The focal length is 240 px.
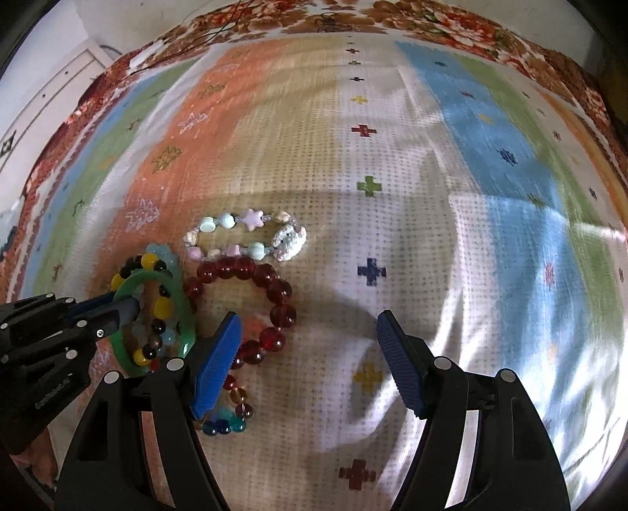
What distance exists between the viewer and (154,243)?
0.504 feet

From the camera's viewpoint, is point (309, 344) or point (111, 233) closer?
point (309, 344)

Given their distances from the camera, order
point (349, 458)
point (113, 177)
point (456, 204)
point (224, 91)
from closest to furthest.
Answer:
point (349, 458), point (456, 204), point (113, 177), point (224, 91)

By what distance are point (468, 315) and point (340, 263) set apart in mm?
80

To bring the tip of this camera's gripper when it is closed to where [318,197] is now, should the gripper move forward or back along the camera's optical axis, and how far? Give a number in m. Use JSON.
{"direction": "forward", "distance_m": 0.023}

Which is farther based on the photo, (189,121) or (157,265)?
(189,121)

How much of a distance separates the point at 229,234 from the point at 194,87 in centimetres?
29.7

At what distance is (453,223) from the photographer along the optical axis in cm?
13.2

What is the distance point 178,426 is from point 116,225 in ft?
0.691

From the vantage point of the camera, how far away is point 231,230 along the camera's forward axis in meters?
0.150

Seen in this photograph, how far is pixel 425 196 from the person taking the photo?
143mm

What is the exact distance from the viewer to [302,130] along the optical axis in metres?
0.183

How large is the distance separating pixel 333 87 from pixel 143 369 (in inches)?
11.88

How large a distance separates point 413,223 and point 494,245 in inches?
2.31

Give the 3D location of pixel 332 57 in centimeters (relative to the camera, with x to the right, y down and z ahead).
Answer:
(2.8, -28.1, 25.4)

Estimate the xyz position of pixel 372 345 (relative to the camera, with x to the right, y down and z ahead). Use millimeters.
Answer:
(30, 44, 114)

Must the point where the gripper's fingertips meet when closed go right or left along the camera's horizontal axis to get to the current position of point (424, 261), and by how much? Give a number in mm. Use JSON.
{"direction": "right", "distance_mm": 62}

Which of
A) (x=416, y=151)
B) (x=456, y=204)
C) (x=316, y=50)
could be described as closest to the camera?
(x=456, y=204)

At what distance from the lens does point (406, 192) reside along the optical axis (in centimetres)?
14.7

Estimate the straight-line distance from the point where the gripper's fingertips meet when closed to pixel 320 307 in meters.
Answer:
0.011

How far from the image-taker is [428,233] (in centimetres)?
13.3

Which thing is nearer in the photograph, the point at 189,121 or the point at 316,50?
the point at 189,121

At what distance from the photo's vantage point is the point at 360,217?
14.3cm

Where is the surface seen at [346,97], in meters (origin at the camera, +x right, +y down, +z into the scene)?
(0.033, -0.159, 0.201)

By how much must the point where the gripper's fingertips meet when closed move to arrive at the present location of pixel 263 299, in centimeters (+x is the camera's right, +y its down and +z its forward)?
(-2.9, -1.3, 0.3)

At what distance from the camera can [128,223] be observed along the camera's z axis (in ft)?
0.557

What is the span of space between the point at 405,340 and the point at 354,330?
0.129ft
